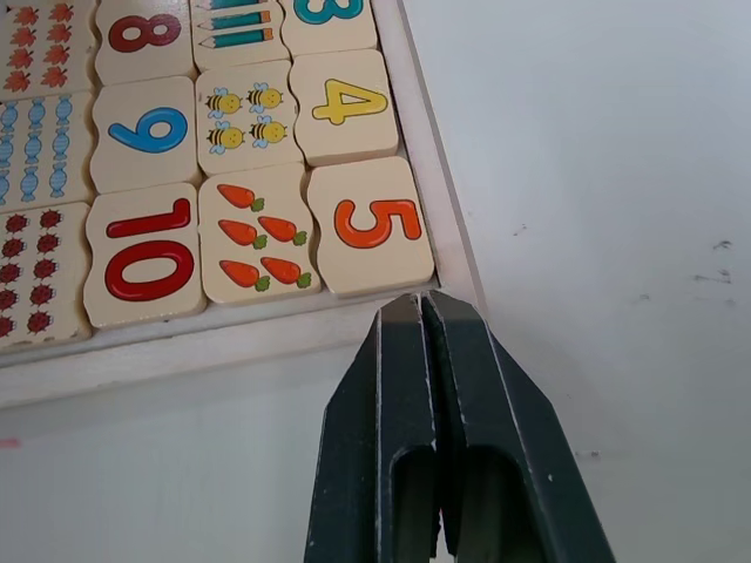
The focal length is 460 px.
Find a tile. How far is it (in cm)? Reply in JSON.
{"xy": [373, 249], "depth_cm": 11.6}
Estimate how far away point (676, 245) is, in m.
0.120
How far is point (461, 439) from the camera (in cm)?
6.1
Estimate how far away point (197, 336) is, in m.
0.109
